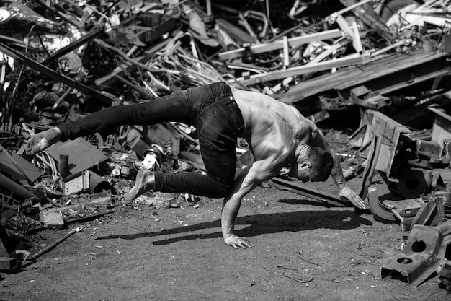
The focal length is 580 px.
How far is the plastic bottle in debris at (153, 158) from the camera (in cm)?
832.8
